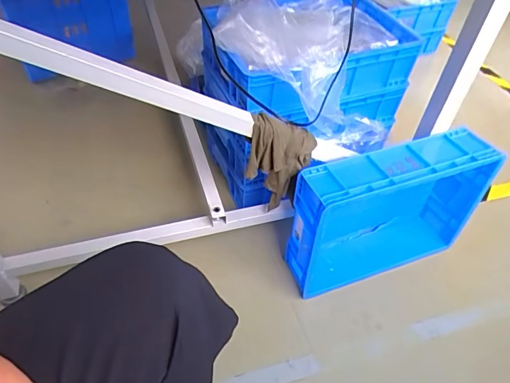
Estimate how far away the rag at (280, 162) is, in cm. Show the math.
Edge pixels: (300, 127), (268, 210)
Actual size: about 17.7 cm
Size in the image = sqrt((300 - 268)^2 + (210 - 127)^2) = 89 px
Focal length: about 410 px
Distance = focal length * actual size / size in the image = 410 * 17.7 / 89 = 81.5 cm
